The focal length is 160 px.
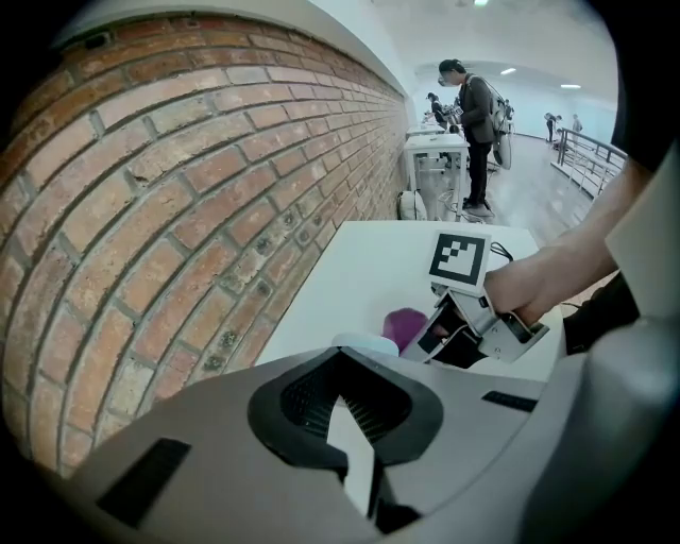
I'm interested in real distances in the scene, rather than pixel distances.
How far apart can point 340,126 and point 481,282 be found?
69.5 centimetres

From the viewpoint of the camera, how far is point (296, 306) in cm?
39.0

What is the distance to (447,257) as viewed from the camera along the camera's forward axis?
0.503 feet

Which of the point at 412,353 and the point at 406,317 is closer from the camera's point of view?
the point at 412,353

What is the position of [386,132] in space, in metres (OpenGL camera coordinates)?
(0.400, 1.134, -1.050)

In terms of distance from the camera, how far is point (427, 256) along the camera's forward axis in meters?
0.375

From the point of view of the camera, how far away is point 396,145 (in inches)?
55.69

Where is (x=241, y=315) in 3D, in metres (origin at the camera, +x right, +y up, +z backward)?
(-0.187, -0.088, -0.284)

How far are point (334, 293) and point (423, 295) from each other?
0.204 m

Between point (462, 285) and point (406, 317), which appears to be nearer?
point (462, 285)

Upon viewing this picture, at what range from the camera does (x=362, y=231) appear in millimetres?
516

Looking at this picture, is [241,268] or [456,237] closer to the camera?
[456,237]

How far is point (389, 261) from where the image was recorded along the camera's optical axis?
0.402 m

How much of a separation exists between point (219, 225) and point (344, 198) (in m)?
0.462

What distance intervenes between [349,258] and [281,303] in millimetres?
217

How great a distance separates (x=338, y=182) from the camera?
533 millimetres

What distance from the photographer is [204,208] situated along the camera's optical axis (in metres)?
0.207

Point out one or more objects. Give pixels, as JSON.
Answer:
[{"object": "person", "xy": [473, 106]}]
